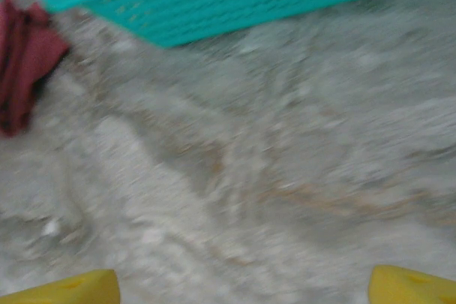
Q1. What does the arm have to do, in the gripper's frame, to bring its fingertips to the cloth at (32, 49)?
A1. Left 27.2 cm, up 5.3 cm and forward 34.1 cm.

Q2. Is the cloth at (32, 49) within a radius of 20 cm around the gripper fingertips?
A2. Nope.

